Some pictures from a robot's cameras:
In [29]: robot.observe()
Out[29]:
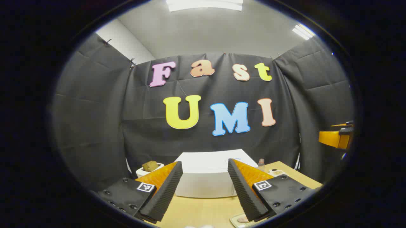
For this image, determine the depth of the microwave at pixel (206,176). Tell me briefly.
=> Somewhere near 0.385 m.
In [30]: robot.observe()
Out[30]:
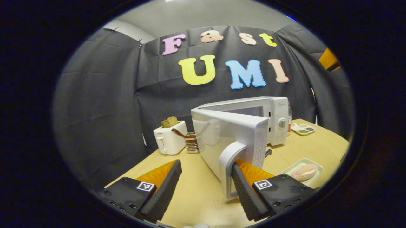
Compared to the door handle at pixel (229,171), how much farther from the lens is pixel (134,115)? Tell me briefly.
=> Approximately 0.686 m.
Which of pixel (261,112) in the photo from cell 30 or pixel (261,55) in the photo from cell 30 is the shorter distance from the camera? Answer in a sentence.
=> Pixel (261,112) in the photo from cell 30 is the nearer one.
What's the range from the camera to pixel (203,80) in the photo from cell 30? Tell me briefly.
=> About 0.878 m.
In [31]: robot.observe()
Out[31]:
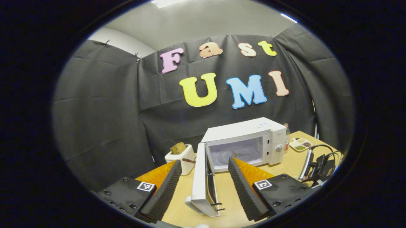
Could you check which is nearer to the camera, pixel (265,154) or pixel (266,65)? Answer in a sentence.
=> Pixel (265,154) is nearer.
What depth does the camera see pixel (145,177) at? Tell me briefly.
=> Roughly 0.081 m.
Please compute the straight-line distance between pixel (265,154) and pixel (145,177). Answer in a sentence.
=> They're about 0.593 m apart.
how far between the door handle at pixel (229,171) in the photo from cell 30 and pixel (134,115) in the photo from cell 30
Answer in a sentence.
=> My estimate is 0.969 m.
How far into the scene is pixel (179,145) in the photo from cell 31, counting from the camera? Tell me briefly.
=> Roughly 0.666 m from the viewpoint.
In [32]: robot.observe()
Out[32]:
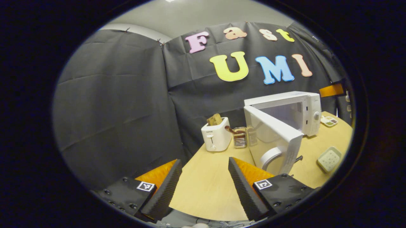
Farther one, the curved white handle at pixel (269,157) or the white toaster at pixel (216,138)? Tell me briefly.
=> Farther: the white toaster
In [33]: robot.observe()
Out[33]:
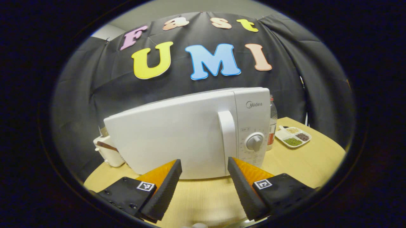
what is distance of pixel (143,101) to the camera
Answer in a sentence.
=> It's about 0.634 m away.
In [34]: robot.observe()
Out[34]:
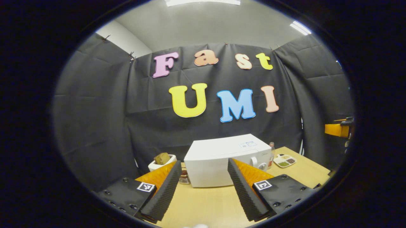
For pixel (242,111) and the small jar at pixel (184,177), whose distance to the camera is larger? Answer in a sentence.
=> I think pixel (242,111).
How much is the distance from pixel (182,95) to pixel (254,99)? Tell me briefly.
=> Roughly 0.734 m in a straight line.
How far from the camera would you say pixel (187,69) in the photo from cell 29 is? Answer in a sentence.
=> Its depth is about 1.032 m.
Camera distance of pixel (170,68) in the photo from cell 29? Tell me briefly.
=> Roughly 1.035 m.
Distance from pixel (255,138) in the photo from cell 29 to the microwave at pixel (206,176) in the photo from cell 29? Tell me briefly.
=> Estimated: 0.711 m.
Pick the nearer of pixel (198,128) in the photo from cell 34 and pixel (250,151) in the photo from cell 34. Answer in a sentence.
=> Pixel (250,151) in the photo from cell 34 sits closer.
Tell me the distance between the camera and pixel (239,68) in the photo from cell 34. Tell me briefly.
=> About 0.964 m.
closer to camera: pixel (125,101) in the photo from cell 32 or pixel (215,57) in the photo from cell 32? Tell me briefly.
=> Pixel (125,101) in the photo from cell 32.
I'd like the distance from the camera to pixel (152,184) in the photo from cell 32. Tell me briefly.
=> Roughly 0.066 m.
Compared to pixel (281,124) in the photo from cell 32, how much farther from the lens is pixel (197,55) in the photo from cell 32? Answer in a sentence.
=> Depth difference is 0.743 m.
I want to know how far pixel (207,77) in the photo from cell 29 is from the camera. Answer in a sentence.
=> That's 1.006 m.
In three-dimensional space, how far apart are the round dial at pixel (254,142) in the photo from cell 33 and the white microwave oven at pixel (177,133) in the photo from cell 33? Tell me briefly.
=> roughly 0.166 m
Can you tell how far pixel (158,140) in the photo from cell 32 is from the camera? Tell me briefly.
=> Roughly 0.770 m.
